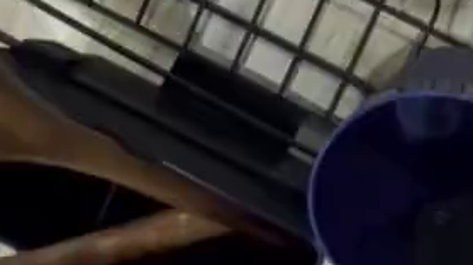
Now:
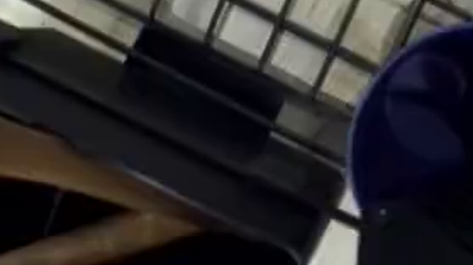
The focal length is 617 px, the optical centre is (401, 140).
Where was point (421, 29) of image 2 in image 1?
[424, 59]
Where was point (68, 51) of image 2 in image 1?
[115, 74]
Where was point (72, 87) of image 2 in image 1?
[122, 101]
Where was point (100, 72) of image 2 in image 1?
[143, 91]
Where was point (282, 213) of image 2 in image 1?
[302, 210]
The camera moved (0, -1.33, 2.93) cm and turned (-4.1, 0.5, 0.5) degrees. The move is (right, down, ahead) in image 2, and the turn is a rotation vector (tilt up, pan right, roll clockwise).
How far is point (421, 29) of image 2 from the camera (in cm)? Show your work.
In image 1: (424, 59)
Lens distortion: small
With the camera's turn undone = (424, 59) rotated by (4.1, -0.5, -0.5) degrees = (418, 13)
Shift in y = 13 − 29 = -16 px
Pixels from centre = 13 − 140 = -127 px
Depth = (focal length × move down − pixels from centre × move ahead) / shift = (617 × (-1.33) − (-127) × 2.93) / (-16) = (-820.61 − (-372.11)) / (-16) = -448.5 / (-16) = 28.0 cm
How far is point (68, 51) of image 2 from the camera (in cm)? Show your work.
In image 1: (115, 74)
Lens distortion: small
With the camera's turn undone = (115, 74) rotated by (4.1, -0.5, -0.5) degrees = (105, 31)
Shift in x = 105 − 68 = 37 px
Pixels from centre = 105 − 401 = -296 px
Depth = (focal length × move right − pixels from centre × move ahead) / shift = (617 × 0 − (-296) × 2.93) / 37 = (0 − (-867.28)) / 37 = 867.28 / 37 = 23.4 cm
